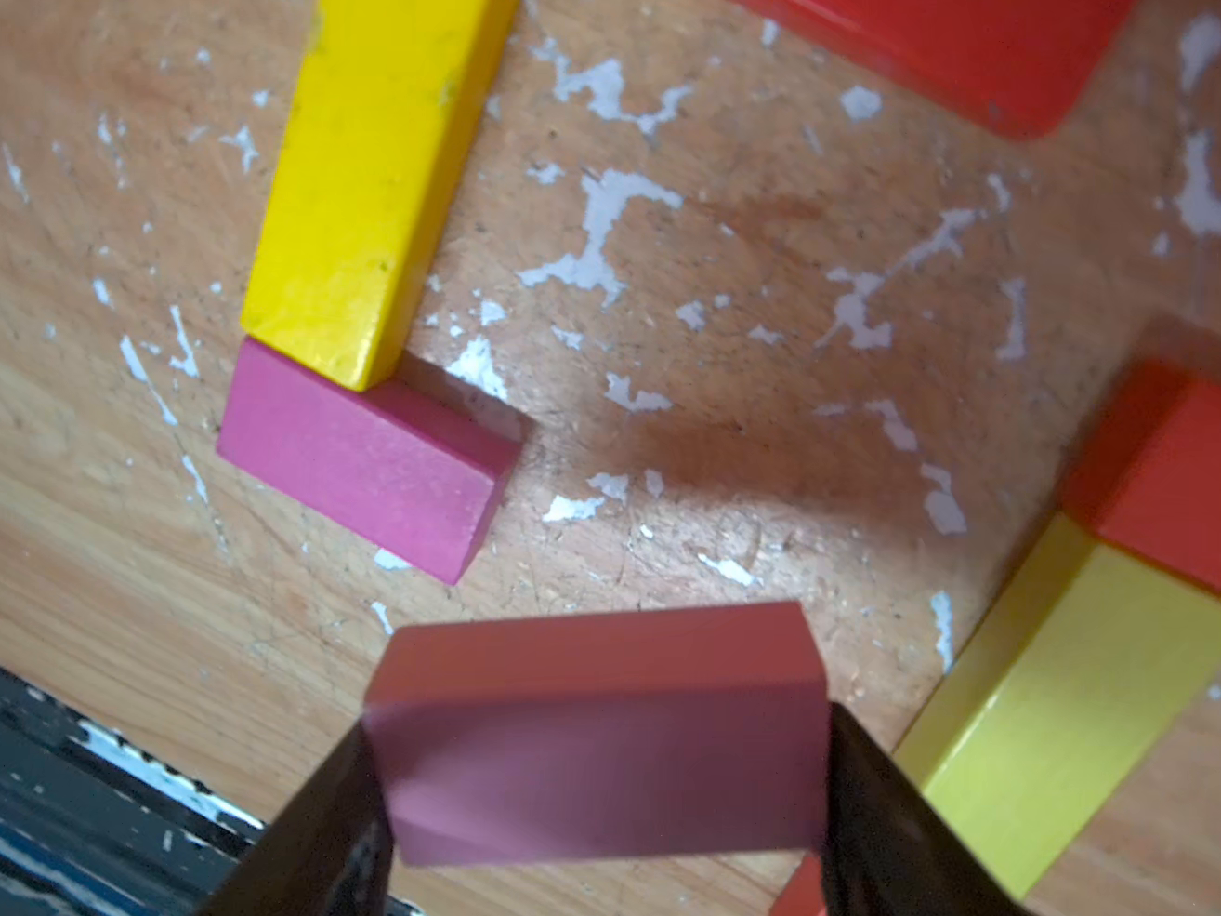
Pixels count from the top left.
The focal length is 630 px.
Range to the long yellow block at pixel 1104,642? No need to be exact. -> 11 centimetres
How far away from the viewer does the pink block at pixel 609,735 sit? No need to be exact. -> 8 centimetres
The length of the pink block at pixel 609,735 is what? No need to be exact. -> 6 centimetres
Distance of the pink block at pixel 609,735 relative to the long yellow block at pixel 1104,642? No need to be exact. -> 9 centimetres
